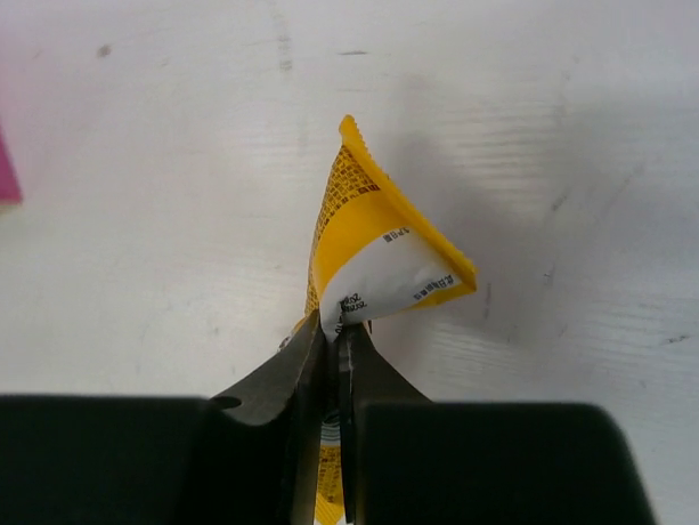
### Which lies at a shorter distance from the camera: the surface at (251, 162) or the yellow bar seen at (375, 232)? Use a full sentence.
Of the surface at (251, 162) and the yellow bar seen at (375, 232), nearest the camera position is the yellow bar seen at (375, 232).

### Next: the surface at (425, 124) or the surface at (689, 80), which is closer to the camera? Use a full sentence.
Of the surface at (689, 80) and the surface at (425, 124), the one nearer the lens is the surface at (689, 80).

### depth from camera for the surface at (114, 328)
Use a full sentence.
In this image, the depth of the surface at (114, 328) is roughly 27.9 cm.

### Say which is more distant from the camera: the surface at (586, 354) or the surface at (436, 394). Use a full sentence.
Of the surface at (586, 354) and the surface at (436, 394), the one farther from the camera is the surface at (436, 394).

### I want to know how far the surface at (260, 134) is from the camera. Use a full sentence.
The surface at (260, 134) appears at a camera distance of 20.6 cm.

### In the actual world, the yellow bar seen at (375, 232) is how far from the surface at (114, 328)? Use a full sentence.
Going straight from the yellow bar seen at (375, 232) to the surface at (114, 328) covers 22.3 cm.

